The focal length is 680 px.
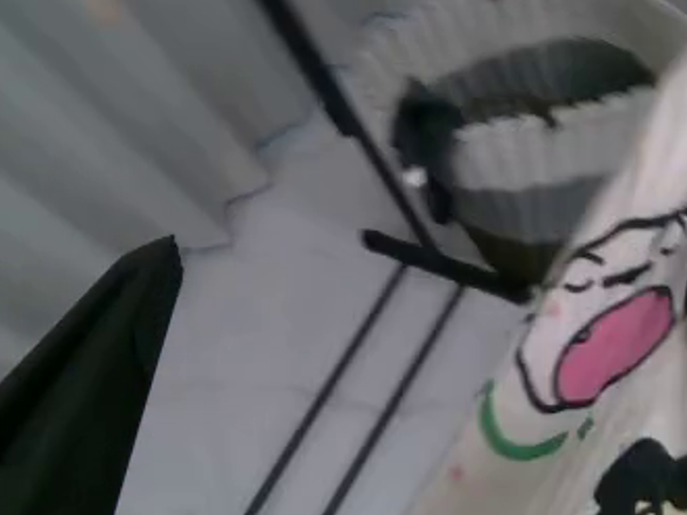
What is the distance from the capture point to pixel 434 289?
1.336 metres

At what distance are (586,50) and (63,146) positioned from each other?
3.216 feet

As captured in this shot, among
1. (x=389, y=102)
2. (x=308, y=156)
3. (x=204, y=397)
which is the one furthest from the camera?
(x=308, y=156)

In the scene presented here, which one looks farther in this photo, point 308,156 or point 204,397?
point 308,156

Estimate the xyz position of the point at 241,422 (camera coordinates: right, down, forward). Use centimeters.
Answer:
(-20.3, 33.7, 136.1)

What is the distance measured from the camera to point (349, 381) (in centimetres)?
130.4

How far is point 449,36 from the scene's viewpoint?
112.6 centimetres

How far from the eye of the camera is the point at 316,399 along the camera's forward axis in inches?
51.73

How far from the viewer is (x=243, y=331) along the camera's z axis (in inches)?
58.23

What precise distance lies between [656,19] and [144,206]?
42.26 inches

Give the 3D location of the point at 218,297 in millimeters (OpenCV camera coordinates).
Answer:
(-282, 96, 1556)

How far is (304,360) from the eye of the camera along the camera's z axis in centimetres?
137.6

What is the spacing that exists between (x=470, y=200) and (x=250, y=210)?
75.8cm

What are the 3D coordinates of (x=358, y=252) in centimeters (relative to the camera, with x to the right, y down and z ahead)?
(3.5, -0.8, 146.5)

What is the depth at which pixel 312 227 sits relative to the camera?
1.557 metres

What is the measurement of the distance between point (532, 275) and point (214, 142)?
2.549ft

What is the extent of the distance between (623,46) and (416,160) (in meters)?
0.417

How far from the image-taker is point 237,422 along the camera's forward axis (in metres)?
1.364

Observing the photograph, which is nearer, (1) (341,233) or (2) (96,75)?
(2) (96,75)

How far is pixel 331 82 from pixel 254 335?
0.693 meters

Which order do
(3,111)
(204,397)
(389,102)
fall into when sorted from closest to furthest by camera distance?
(389,102) < (3,111) < (204,397)

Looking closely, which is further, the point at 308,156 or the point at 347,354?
the point at 308,156

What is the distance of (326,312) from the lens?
4.647 ft
